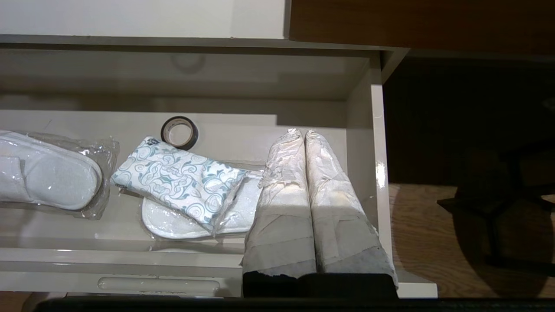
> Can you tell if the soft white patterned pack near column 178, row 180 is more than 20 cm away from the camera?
yes
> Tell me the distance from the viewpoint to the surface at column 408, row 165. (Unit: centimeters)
96.1 cm
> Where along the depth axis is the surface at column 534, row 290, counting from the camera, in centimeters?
89.4 cm
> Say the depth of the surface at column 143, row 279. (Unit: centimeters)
29.5 cm
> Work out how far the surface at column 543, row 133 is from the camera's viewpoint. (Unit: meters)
1.012 m
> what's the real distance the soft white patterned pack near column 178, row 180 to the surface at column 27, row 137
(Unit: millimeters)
321 mm
